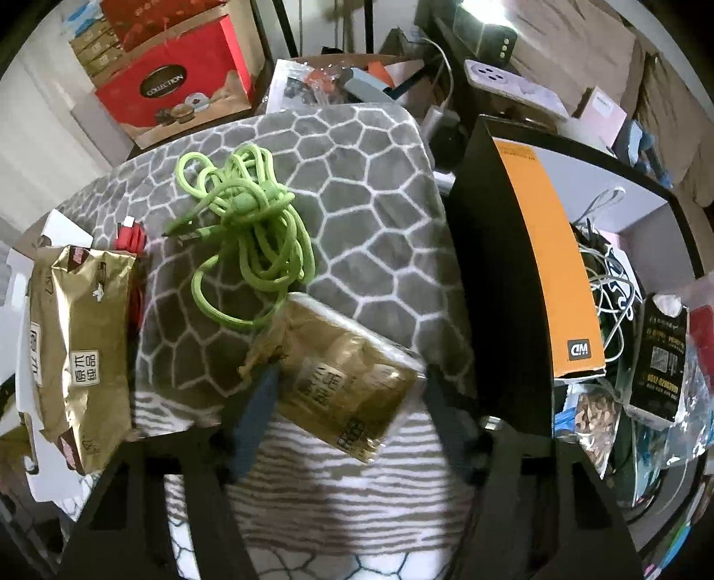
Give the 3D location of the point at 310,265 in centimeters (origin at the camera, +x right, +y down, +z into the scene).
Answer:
(-2.2, -1.6, 14.6)

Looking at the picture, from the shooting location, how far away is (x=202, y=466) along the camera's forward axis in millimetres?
54

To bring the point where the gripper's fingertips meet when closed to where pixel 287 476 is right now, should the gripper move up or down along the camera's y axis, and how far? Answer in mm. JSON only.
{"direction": "down", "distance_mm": 59}

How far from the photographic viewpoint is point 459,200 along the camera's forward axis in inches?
6.60

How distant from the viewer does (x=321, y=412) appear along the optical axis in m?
0.105

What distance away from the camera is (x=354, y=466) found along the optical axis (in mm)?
119

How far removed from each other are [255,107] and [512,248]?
609 millimetres

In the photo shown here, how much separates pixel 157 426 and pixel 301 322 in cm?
12.5

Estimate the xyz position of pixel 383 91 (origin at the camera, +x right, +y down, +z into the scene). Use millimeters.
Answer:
(65, -403, 430)

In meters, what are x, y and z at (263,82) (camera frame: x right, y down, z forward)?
(-0.223, -0.542, 0.516)

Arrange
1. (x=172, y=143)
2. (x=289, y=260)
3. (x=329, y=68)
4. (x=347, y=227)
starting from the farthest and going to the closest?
1. (x=329, y=68)
2. (x=172, y=143)
3. (x=347, y=227)
4. (x=289, y=260)

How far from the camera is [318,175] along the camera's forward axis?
0.175 meters

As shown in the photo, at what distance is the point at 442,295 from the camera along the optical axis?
145 mm

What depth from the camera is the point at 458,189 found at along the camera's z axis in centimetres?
16.6

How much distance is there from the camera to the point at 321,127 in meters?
0.191

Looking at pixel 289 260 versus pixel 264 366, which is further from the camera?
pixel 289 260

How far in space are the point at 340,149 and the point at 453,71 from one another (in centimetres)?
33.1

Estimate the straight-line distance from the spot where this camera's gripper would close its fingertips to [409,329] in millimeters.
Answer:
37

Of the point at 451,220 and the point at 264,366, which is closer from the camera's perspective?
the point at 264,366

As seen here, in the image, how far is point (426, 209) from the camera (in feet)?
0.532

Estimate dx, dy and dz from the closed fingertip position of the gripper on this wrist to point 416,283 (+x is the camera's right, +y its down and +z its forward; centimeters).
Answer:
(3.5, -4.3, 1.8)

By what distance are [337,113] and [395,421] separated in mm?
227

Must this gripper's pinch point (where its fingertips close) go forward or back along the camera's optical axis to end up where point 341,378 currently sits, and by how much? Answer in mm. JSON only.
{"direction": "back", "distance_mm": 24}

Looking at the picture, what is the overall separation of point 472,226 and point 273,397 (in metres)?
0.141

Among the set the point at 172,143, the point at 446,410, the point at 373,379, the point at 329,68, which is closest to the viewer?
the point at 446,410

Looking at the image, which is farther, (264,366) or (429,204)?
(429,204)

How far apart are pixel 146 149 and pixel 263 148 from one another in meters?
0.604
